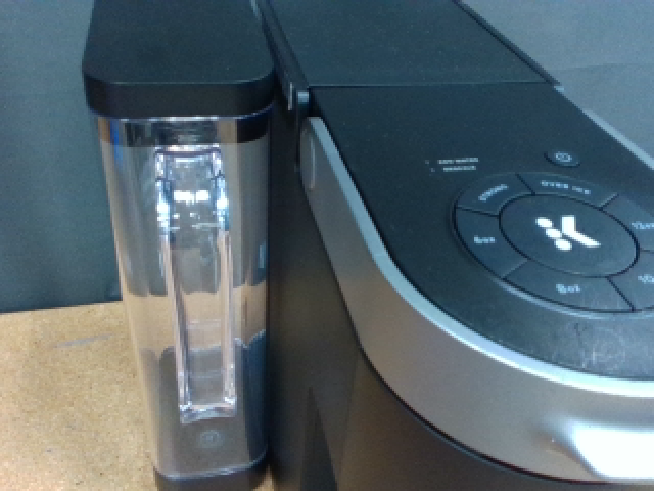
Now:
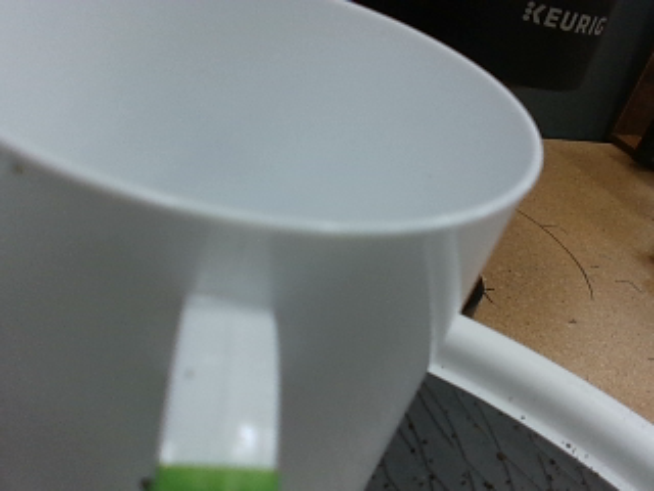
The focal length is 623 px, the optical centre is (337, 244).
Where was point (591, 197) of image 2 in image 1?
out of view
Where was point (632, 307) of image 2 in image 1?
out of view
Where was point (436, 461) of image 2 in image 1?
out of view
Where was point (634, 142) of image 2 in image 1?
out of view
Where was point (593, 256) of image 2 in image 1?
out of view
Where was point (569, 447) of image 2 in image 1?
out of view
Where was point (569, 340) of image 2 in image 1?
out of view
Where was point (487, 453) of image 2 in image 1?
out of view
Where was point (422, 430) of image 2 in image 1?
out of view
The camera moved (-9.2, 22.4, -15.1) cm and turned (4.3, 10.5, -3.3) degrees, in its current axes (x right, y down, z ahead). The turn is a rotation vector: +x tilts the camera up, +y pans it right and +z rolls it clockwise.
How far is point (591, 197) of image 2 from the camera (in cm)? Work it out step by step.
In image 1: out of view, so can't triangulate
Depth ≈ 77.7 cm
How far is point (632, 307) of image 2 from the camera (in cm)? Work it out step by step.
In image 1: out of view, so can't triangulate
Depth ≈ 57.6 cm
